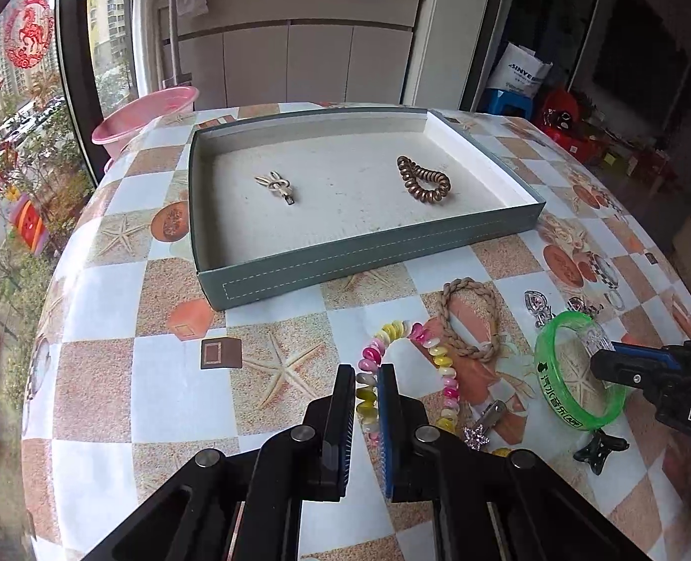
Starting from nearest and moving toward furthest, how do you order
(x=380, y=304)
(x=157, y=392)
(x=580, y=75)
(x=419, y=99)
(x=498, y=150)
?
(x=157, y=392)
(x=380, y=304)
(x=498, y=150)
(x=419, y=99)
(x=580, y=75)

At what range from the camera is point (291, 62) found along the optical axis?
1145 mm

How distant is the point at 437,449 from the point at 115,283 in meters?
0.23

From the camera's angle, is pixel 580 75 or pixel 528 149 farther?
pixel 580 75

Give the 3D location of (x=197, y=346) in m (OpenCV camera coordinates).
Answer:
(-0.088, 0.037, 0.164)

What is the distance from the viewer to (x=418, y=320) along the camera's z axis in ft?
0.62

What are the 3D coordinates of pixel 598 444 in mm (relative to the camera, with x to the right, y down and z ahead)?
(149, 96, 117)

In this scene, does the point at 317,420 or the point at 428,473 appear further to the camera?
the point at 317,420

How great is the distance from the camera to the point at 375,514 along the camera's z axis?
0.379 ft

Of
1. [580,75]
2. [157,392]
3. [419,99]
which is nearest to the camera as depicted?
[157,392]

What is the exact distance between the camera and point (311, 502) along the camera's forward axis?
11.8 cm

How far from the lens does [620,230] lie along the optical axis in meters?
0.29

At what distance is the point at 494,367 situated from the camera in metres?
0.17

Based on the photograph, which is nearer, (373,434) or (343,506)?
(343,506)

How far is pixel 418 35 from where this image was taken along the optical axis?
110.5 centimetres

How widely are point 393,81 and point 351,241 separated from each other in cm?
151.2

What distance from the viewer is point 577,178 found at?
1.192 ft

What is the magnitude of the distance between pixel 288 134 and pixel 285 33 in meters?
1.18

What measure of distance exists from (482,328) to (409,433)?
13.2 centimetres

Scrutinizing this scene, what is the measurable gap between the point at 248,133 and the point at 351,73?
1270 mm

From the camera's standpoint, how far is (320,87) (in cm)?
128.2

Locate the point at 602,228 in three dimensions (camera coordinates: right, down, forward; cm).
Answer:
(32.8, -7.2, 29.2)

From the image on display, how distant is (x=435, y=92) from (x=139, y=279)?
5.022ft
